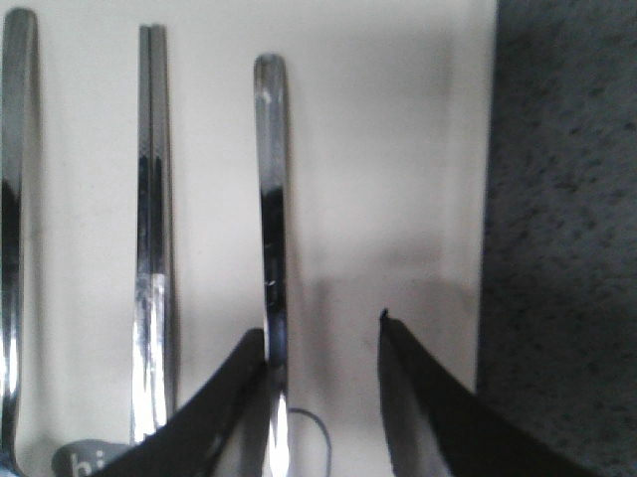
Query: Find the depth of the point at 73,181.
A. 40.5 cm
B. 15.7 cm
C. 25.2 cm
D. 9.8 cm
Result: B. 15.7 cm
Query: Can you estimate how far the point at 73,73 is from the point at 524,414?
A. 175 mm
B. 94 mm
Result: A. 175 mm
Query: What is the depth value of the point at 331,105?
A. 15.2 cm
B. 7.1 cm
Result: A. 15.2 cm
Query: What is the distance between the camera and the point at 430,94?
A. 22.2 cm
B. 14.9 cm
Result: B. 14.9 cm
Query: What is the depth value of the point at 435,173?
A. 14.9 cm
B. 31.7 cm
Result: A. 14.9 cm
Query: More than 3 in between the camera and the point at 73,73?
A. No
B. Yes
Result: B. Yes
